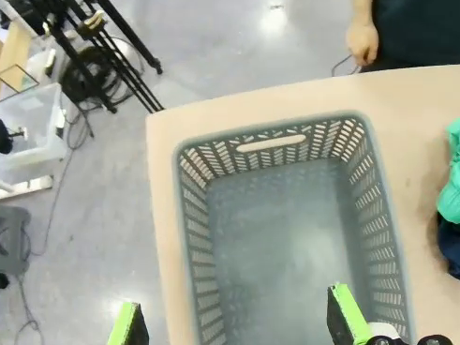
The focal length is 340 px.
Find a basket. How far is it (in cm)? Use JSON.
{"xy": [287, 219], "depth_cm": 45.7}
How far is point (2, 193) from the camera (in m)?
1.507
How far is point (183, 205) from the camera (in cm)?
35.7
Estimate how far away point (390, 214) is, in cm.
32.7
